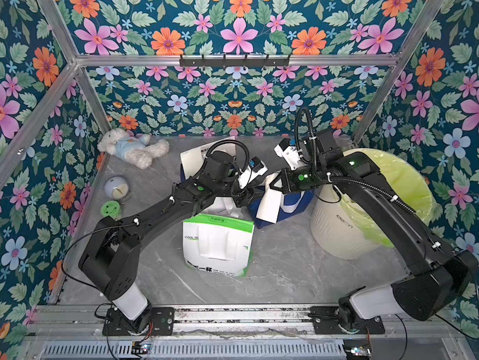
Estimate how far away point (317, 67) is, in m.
0.992
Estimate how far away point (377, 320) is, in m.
0.750
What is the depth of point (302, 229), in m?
0.937
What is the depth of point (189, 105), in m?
1.129
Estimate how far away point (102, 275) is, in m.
0.452
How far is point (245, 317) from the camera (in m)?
0.763
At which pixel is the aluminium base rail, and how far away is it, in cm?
(72, 321), 77.0 cm
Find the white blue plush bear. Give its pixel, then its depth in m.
(137, 151), 1.041 m
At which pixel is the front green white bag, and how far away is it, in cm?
(218, 239), 72.4 cm
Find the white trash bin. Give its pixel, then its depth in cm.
(333, 223), 71.0 cm
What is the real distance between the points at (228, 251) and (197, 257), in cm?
10.3
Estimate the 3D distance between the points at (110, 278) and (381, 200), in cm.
50.5
